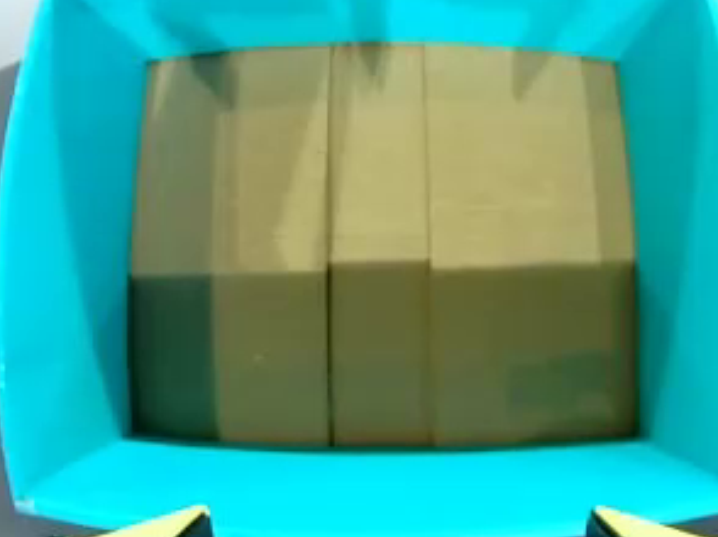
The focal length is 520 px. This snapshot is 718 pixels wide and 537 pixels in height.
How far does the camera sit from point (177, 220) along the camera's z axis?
0.348 meters

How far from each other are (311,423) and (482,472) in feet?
0.384

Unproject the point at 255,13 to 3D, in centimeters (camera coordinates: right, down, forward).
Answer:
(-7.1, -17.2, 31.3)

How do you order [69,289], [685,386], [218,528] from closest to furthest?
1. [218,528]
2. [685,386]
3. [69,289]

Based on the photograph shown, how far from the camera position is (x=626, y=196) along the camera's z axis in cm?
32.7

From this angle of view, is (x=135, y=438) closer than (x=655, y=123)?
No

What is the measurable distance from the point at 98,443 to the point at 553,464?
281mm

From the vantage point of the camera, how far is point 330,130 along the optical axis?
345 millimetres

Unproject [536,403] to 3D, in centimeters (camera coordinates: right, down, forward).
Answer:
(11.6, 8.8, 31.7)

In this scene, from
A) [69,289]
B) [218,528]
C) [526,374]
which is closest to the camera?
[218,528]

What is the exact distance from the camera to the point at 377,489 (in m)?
0.247

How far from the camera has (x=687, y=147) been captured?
0.249 m

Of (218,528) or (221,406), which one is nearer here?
(218,528)

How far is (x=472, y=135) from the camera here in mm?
338

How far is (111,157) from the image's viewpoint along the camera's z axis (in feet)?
1.053

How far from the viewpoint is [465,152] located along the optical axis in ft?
1.107

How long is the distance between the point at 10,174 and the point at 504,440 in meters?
0.333

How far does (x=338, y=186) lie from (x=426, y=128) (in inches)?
2.81

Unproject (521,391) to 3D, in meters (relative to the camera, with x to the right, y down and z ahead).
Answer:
(0.106, 0.080, 0.319)

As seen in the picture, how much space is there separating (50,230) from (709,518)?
0.499 metres

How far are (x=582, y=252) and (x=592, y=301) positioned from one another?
0.111ft

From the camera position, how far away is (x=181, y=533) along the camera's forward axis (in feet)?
0.295

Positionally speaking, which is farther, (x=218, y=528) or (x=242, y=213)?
(x=242, y=213)
